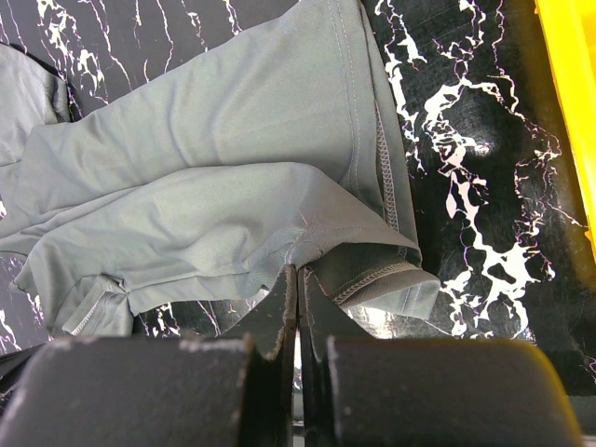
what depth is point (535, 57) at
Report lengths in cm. 20.4 centimetres
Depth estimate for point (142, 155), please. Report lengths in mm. 357 millimetres
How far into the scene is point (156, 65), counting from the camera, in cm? 33.6 centimetres
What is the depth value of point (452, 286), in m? 0.254 metres
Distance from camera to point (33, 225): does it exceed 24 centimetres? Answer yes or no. yes
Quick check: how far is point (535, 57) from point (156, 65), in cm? 30.3 centimetres
